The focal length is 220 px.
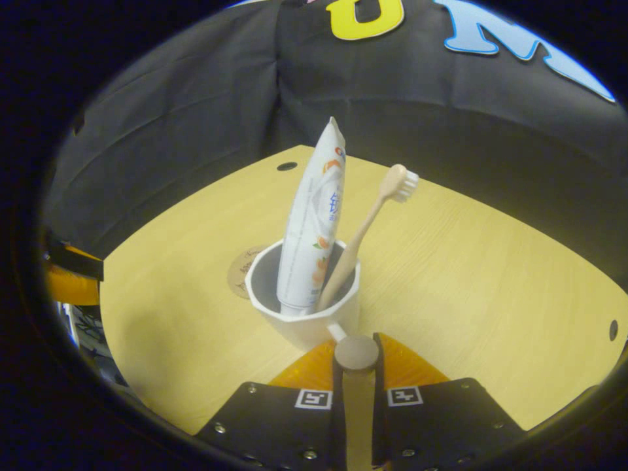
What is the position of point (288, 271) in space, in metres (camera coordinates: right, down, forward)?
(-0.016, 0.024, 0.125)

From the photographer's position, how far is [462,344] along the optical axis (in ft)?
0.50

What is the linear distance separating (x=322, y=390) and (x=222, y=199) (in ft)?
1.68

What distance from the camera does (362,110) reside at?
47.3cm

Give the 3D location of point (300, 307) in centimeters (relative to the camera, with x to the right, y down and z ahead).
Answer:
(-1.0, 5.0, 12.4)

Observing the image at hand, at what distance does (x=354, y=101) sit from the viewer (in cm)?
47.1

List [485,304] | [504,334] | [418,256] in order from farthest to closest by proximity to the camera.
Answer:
[418,256] → [485,304] → [504,334]

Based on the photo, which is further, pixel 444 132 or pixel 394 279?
pixel 444 132

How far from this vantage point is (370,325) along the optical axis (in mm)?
203

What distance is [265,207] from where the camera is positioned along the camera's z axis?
415 millimetres

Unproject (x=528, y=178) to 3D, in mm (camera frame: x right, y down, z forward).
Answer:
(405, -137, 226)

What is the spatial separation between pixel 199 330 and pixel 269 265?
0.583ft

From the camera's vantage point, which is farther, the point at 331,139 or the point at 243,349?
the point at 243,349

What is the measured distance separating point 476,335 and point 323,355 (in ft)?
0.61

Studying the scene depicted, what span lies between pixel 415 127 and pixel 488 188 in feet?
0.78

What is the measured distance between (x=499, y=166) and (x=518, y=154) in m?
0.06

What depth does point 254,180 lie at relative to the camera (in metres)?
0.54

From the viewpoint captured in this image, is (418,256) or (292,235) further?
(418,256)

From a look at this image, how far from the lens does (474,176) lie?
0.34 m

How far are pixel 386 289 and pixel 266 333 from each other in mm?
157

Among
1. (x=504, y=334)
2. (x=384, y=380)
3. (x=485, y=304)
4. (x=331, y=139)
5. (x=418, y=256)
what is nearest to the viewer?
(x=384, y=380)

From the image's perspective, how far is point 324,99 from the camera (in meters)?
0.55

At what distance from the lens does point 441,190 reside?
0.39 meters
